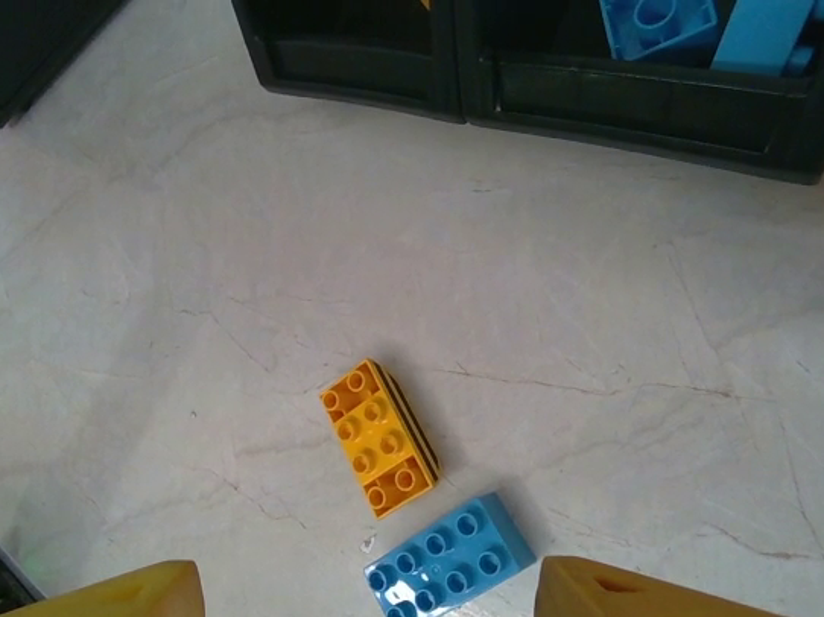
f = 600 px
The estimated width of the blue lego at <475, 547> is 0.031 metres.
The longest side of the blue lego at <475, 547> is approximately 0.066 metres.
